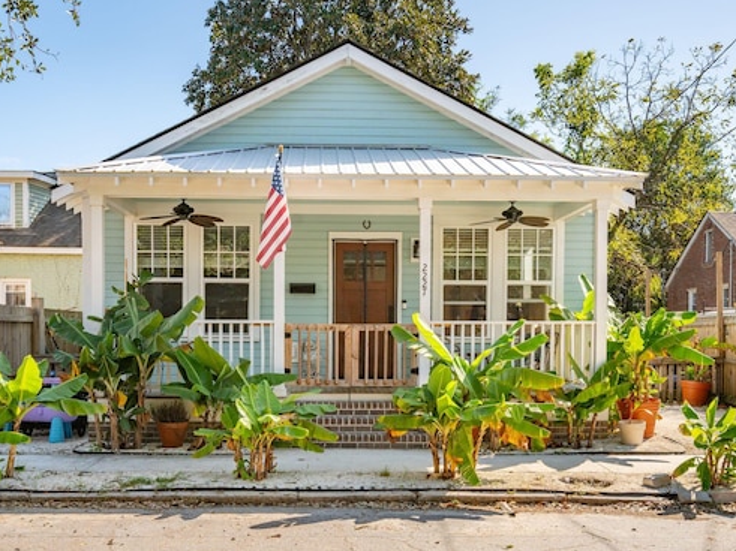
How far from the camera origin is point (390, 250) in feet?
39.0

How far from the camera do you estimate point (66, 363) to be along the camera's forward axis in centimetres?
850

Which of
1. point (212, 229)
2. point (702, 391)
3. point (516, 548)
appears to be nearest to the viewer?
point (516, 548)

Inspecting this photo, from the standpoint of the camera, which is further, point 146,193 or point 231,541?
point 146,193

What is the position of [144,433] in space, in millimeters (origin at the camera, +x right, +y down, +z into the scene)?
(-2792, 1978, 9124)

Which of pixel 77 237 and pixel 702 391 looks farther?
pixel 77 237

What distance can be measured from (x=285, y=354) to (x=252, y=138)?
153 inches

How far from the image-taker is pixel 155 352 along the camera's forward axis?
27.4ft

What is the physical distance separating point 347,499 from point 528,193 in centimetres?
465

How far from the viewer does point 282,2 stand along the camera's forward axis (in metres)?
25.6

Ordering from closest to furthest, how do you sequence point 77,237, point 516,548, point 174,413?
1. point 516,548
2. point 174,413
3. point 77,237

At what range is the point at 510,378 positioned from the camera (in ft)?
23.9

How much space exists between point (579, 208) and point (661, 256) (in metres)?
27.9

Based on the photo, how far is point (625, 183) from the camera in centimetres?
914

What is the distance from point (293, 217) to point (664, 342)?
5.96m

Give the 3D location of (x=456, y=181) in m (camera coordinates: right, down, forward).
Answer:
(1.11, -1.18, 9.12)

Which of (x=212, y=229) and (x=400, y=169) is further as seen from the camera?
(x=212, y=229)

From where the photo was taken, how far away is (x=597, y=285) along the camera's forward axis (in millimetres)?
9329

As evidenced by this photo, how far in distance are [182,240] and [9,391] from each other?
4969 millimetres

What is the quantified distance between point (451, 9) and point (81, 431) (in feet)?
74.0

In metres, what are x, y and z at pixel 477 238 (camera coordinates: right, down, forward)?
(1.79, -0.60, 11.89)

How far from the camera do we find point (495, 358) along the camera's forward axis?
760cm

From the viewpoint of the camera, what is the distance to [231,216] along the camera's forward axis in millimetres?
11491
